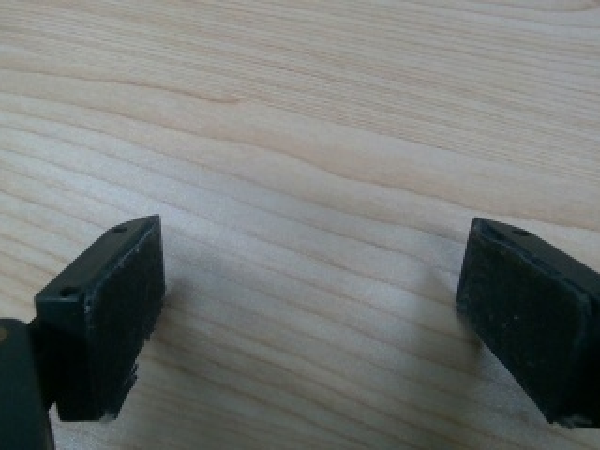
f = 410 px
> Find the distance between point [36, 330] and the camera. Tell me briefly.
About 0.058 m.
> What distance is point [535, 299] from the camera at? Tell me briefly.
0.070 m from the camera.
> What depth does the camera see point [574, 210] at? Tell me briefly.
About 0.124 m from the camera.
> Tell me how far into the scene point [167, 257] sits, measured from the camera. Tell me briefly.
The camera is 0.110 m from point [167, 257].
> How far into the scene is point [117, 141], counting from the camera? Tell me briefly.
Its depth is about 0.126 m.
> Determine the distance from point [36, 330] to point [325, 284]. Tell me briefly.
It's about 0.069 m.
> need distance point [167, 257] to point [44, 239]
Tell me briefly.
Best guess: 0.036 m.
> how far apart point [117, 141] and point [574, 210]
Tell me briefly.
Around 0.140 m.
